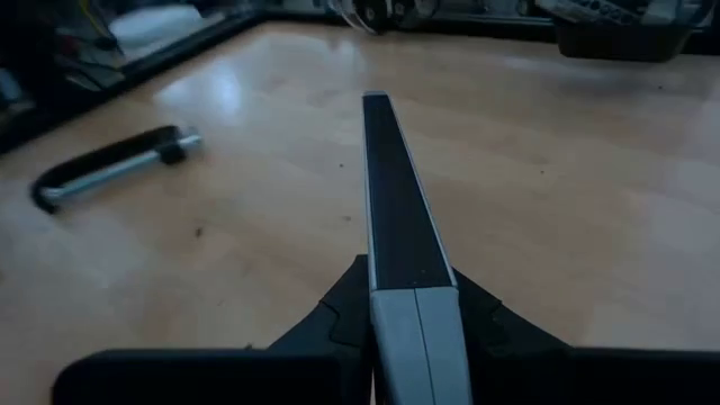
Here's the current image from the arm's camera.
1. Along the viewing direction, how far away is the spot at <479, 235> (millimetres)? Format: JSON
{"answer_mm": 228}
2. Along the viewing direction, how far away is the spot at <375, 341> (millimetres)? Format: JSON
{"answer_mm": 67}
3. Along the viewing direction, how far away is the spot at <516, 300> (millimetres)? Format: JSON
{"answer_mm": 192}
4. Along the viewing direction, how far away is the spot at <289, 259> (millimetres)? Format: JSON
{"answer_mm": 243}
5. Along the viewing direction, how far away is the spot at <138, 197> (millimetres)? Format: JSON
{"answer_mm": 333}
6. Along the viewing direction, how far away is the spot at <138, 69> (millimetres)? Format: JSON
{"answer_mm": 580}
